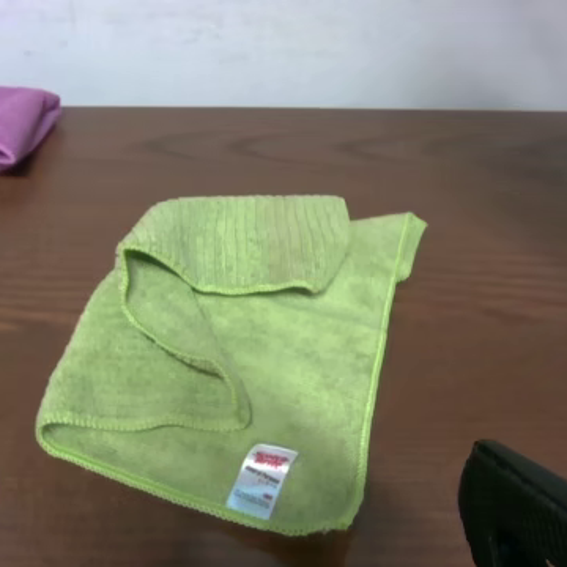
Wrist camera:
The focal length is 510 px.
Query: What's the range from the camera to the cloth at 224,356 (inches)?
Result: It's about 11.8 inches away.
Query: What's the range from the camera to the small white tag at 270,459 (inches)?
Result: It's about 10.0 inches away.
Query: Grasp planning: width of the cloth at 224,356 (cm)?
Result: About 17.5 centimeters.
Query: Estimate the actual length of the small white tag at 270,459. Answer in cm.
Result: Around 3.6 centimeters, longest side.
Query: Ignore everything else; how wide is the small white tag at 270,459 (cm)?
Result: I'd put it at 2.1 centimeters.
